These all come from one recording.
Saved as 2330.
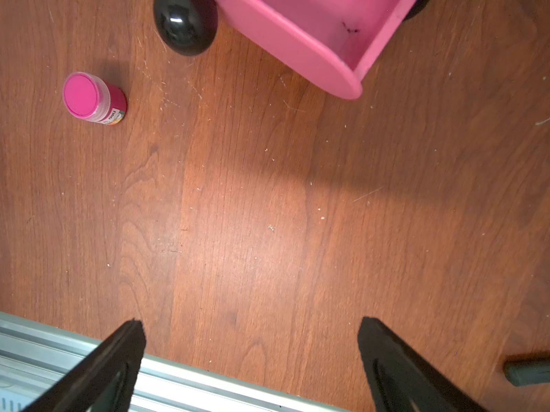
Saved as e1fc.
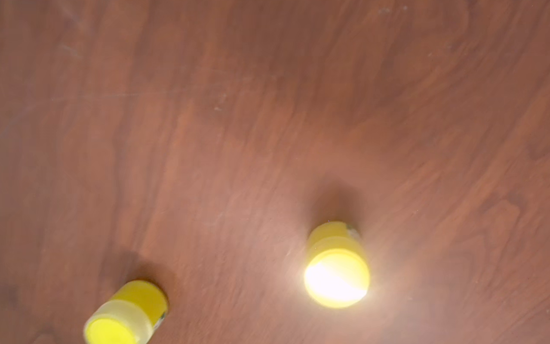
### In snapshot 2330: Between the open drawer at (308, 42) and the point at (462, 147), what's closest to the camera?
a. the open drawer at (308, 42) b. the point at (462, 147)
a.

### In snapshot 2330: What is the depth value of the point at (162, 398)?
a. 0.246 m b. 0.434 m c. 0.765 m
a.

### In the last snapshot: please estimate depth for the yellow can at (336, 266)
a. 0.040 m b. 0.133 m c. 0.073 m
b.

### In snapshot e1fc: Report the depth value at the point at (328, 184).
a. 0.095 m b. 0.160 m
b.

